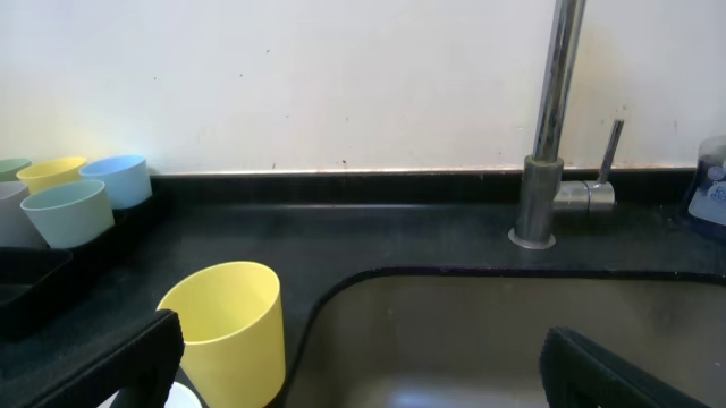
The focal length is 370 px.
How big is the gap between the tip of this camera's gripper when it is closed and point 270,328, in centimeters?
14.4

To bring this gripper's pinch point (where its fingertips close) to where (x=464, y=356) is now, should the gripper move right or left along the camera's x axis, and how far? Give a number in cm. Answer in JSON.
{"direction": "right", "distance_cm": 9.4}

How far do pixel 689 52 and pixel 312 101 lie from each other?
41.4 centimetres

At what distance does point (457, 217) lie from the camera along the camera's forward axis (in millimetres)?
432

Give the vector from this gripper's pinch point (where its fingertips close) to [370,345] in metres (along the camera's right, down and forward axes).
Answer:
(0.006, 0.099, 0.247)

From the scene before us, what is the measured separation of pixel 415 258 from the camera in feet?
1.22

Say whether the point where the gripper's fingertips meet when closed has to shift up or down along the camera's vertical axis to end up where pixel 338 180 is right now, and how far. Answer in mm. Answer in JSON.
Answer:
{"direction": "up", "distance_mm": 64}

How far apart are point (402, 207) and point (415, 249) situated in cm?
8.7

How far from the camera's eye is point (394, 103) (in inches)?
17.54

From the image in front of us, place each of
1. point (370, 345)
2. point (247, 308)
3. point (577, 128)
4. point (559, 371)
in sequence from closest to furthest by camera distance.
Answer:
point (559, 371), point (247, 308), point (370, 345), point (577, 128)

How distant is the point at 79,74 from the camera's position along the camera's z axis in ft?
1.54

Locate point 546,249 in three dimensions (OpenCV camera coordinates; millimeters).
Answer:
(181, 41, 366)

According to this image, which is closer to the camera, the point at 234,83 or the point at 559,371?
the point at 559,371

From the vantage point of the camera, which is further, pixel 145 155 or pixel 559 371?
pixel 145 155

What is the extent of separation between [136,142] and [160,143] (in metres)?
0.04

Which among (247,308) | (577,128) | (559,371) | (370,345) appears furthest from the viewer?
(577,128)

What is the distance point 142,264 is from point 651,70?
596 millimetres

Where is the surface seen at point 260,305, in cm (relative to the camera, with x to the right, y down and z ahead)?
(-7.4, 7.0, 26.5)

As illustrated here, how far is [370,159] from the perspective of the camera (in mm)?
477

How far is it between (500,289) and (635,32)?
0.31 metres

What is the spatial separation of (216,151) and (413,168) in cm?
26.4

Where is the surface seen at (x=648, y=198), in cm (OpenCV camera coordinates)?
(33.5, -1.1, 43.1)

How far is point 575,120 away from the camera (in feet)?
1.41

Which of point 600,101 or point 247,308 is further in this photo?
point 600,101

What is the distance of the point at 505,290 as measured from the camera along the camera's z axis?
1.123 feet

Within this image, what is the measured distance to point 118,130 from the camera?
19.62 inches

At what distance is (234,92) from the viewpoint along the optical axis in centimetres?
46.0
